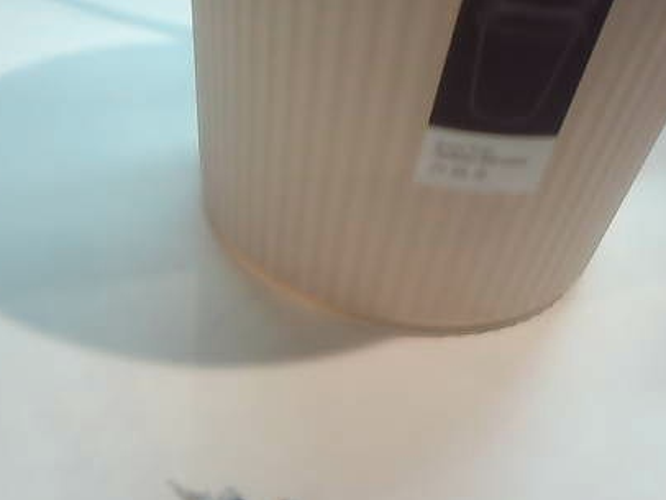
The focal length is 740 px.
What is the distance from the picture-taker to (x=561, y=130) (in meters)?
0.242

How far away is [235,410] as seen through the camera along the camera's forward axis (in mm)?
260

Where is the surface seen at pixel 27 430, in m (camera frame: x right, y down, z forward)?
(-0.099, 0.058, 0.243)

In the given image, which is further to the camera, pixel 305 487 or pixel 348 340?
pixel 348 340

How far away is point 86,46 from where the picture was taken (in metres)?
0.470

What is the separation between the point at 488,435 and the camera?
0.266 m

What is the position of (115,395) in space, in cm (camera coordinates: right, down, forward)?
(-7.5, 5.0, 25.8)

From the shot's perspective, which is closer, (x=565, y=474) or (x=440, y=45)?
(x=440, y=45)

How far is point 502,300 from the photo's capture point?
11.78 inches

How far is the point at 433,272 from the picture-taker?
0.922 ft

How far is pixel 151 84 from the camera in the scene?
1.454ft

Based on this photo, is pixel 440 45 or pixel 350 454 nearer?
pixel 440 45

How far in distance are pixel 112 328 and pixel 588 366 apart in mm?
187

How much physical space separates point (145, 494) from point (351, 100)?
140mm

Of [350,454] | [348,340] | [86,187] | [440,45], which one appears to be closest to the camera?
[440,45]

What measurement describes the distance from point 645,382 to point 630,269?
0.076 metres

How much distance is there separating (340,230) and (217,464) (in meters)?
0.094

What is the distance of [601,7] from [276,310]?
16.4 centimetres

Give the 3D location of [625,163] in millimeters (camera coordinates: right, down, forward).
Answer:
(108, -32, 276)

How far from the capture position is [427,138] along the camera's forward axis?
0.795 ft

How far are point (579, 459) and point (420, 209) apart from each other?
0.104 metres

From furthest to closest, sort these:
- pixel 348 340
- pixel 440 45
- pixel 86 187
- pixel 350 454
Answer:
pixel 86 187
pixel 348 340
pixel 350 454
pixel 440 45

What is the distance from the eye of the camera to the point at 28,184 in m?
0.348
